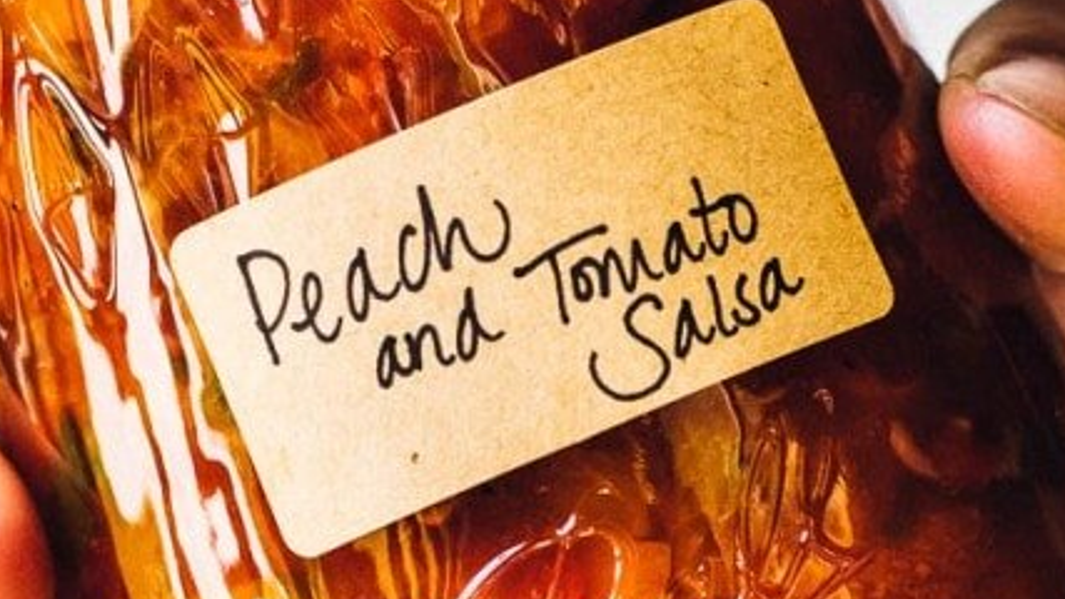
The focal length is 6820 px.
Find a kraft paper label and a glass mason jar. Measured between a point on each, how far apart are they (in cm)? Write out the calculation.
Kraft paper label: pixel (527, 273), depth ≈ 49.7 cm
Glass mason jar: pixel (472, 268), depth ≈ 49.7 cm
Difference in the image plane ≈ 0.4 cm
Depth difference = 49.7 - 49.7 = 0.0 cm
Distance = √(difference in the image plane² + depth difference²) = √(0.4² + 0.0²) = 0.4 cm
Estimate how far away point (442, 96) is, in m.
0.50
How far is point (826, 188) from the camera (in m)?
0.51
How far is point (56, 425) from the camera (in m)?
0.53
